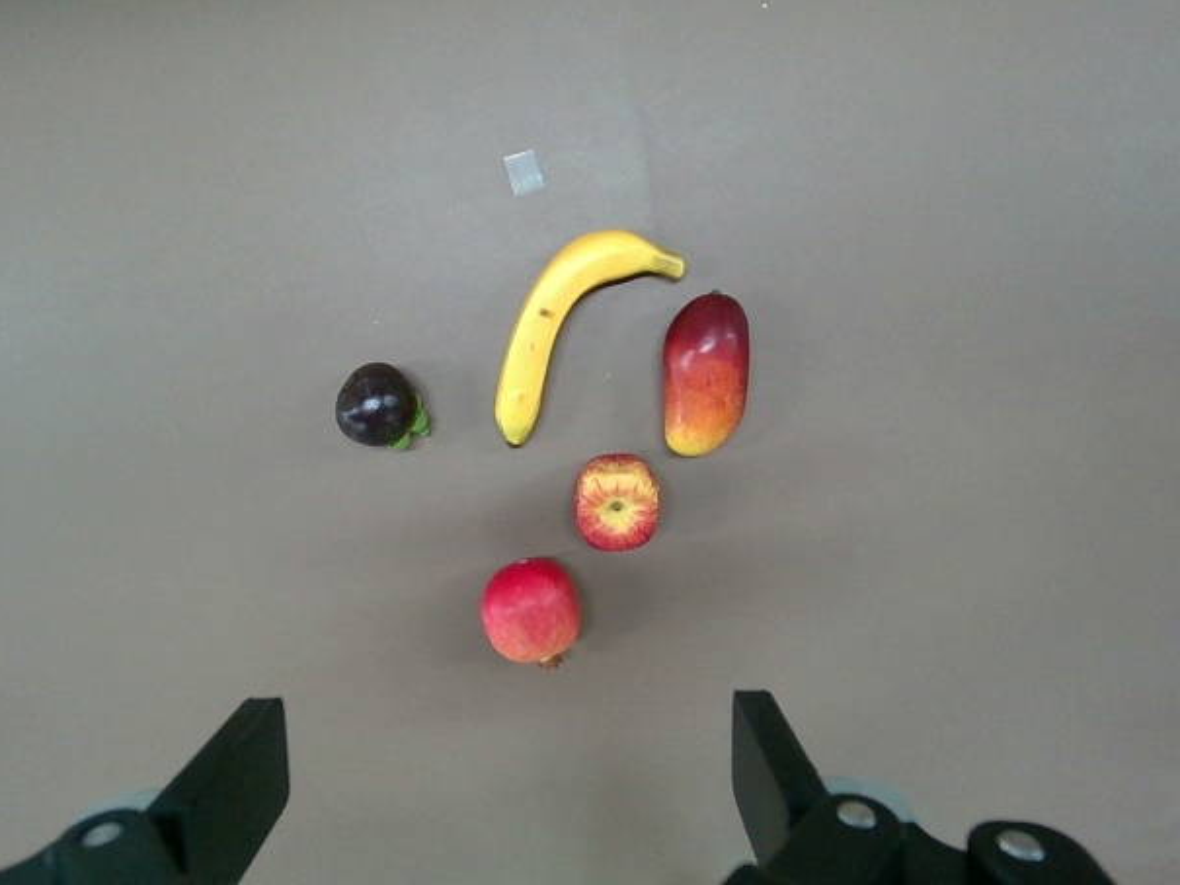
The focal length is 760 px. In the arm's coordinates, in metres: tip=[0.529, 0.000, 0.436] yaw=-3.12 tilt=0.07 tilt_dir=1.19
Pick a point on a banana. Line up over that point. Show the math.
Banana: pixel (597, 260)
Where the gripper would land: (564, 418)
Offset right in the image ≈ 0.028 m
Offset up in the image ≈ 0.121 m
Image right, in the arm's axes = (cos(yaw), sin(yaw)) = (cos(-3.12), sin(-3.12)) = (-1.000, -0.022)
Image up, in the arm's axes = (-sin(yaw), cos(yaw)) = (0.022, -1.000)
Move = offset right * image right + offset up * image up = 0.028 * (-1.000, -0.022) + 0.121 * (0.022, -1.000) = (-0.025, -0.122) m
Goal = tip + move = (0.529, 0.000) + (-0.025, -0.122) = (0.504, -0.122) m
Length of the move = sqrt((-0.025)^2 + (-0.122)^2) = 0.125 m
Lined up to begin with (within 0.02 m)? 0.125 >= 0.02, so no
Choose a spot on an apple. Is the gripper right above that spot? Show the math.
Apple: pixel (619, 486)
Where the gripper would land: (564, 418)
Offset right in the image ≈ 0.040 m
Offset up in the image ≈ -0.042 m
Image right, in the arm's axes = (cos(yaw), sin(yaw)) = (cos(-3.12), sin(-3.12)) = (-1.000, -0.022)
Image up, in the arm's axes = (-sin(yaw), cos(yaw)) = (0.022, -1.000)
Move = offset right * image right + offset up * image up = 0.040 * (-1.000, -0.022) + (-0.042) * (0.022, -1.000) = (-0.041, 0.041) m
Goal = tip + move = (0.529, 0.000) + (-0.041, 0.041) = (0.488, 0.041) m
Length of the move = sqrt((-0.041)^2 + 0.041^2) = 0.058 m
Lined up (within 0.02 m)? 0.058 >= 0.02, so no
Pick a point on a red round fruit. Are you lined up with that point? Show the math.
Red round fruit: pixel (531, 613)
Where the gripper would land: (564, 418)
Offset right in the image ≈ -0.026 m
Offset up in the image ≈ -0.136 m
Image right, in the arm's axes = (cos(yaw), sin(yaw)) = (cos(-3.12), sin(-3.12)) = (-1.000, -0.022)
Image up, in the arm's axes = (-sin(yaw), cos(yaw)) = (0.022, -1.000)
Move = offset right * image right + offset up * image up = -0.026 * (-1.000, -0.022) + (-0.136) * (0.022, -1.000) = (0.023, 0.137) m
Goal = tip + move = (0.529, 0.000) + (0.023, 0.137) = (0.552, 0.137) m
Length of the move = sqrt(0.023^2 + 0.137^2) = 0.139 m
Lined up (within 0.02 m)? 0.139 >= 0.02, so no
